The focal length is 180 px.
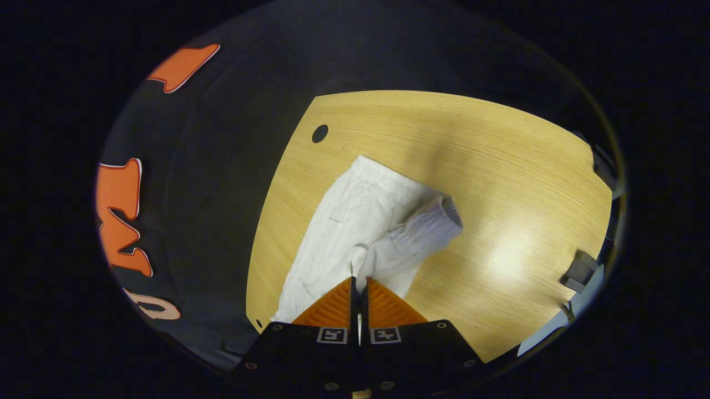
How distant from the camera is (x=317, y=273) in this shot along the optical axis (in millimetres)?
311

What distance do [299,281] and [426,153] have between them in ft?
1.21

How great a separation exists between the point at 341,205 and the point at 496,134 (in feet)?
0.94

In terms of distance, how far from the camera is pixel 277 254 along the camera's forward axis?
16.54 inches

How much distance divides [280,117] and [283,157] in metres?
0.14

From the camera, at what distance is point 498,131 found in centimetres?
17.6

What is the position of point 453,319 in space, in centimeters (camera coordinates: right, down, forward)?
(13.2, 17.8, 16.4)

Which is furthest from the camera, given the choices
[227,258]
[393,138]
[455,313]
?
[227,258]

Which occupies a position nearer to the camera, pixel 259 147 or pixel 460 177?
pixel 460 177

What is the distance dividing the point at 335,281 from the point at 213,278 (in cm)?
48.6

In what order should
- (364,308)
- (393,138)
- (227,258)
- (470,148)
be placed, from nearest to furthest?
1. (364,308)
2. (470,148)
3. (393,138)
4. (227,258)

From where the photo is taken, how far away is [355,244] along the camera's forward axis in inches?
10.73

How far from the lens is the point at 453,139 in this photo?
219 millimetres

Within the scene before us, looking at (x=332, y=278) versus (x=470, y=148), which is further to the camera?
(x=332, y=278)

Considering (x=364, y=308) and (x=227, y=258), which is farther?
(x=227, y=258)

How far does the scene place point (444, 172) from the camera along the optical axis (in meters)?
0.22

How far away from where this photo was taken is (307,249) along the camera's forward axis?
338 millimetres

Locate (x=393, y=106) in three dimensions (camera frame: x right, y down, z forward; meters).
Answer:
(0.073, -0.217, 0.294)

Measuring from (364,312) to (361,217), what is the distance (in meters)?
0.19

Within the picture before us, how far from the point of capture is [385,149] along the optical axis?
0.29 metres

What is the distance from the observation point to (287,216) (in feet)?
1.36

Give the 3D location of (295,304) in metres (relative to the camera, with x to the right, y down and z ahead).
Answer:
(-0.144, 0.271, 0.341)

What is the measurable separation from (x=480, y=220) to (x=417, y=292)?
0.14m
